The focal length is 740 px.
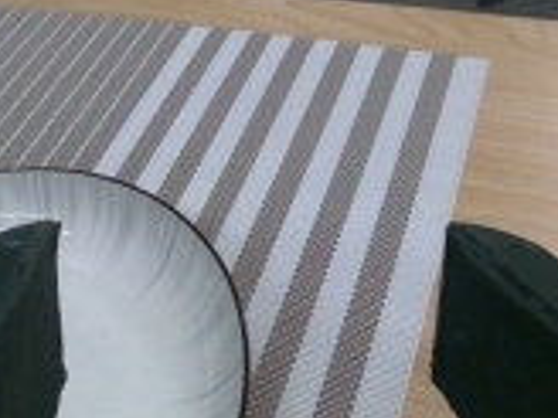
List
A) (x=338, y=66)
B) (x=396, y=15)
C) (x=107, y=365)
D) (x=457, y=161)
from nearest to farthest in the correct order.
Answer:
(x=107, y=365)
(x=457, y=161)
(x=338, y=66)
(x=396, y=15)

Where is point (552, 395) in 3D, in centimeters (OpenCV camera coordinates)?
(2.8, 1.9, 7.9)

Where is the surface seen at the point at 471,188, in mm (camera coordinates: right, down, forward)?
(73, -8, 297)

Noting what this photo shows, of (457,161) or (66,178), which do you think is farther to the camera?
(457,161)

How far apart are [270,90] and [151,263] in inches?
4.95

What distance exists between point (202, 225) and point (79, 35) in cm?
16.4

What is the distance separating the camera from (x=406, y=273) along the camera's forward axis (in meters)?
0.27

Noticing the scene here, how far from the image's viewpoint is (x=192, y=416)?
22.3cm

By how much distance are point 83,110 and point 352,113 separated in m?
0.13

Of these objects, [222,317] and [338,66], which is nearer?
[222,317]

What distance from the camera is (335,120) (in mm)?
330

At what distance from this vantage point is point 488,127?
32.0 cm

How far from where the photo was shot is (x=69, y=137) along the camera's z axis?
0.34 m

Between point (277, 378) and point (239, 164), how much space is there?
0.10 meters

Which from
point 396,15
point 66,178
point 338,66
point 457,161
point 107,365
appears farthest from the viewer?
point 396,15

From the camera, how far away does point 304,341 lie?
0.25 metres

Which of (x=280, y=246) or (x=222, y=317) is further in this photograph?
(x=280, y=246)

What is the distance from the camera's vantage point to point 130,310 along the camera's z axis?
26.1 centimetres

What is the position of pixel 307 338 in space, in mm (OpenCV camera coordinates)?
(9, 44, 254)

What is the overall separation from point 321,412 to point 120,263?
0.09 meters

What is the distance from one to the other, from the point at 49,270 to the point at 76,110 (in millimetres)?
274

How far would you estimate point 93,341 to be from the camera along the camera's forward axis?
25.7 centimetres

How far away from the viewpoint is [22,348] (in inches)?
3.02
